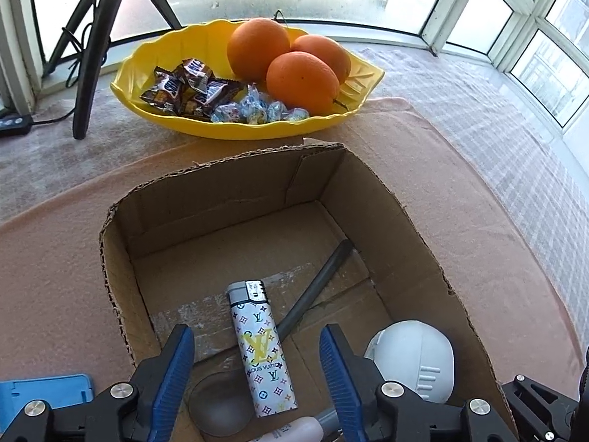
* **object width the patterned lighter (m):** 0.02
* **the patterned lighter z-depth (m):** 0.15
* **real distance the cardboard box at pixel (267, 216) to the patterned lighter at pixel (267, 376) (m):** 0.12
